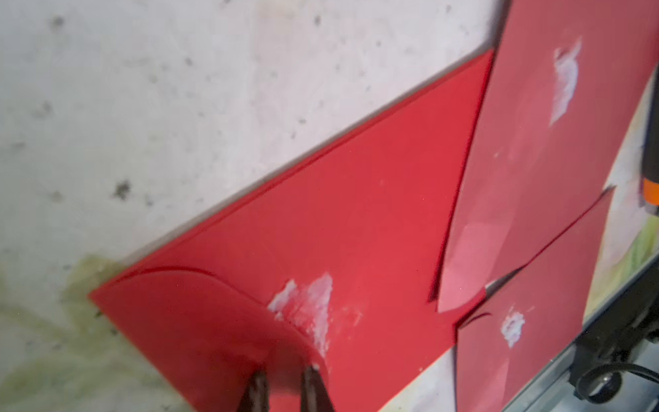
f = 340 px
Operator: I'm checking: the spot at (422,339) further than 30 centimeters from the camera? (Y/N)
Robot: N.
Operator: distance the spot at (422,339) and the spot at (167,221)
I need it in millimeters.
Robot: 108 millimeters
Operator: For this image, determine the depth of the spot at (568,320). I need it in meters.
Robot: Its depth is about 0.22 meters.
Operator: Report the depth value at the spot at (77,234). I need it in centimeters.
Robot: About 5 centimeters from the camera.
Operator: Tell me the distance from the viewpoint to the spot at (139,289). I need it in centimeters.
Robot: Estimated at 6 centimeters.
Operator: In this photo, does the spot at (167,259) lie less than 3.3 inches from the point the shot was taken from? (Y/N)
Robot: Y.
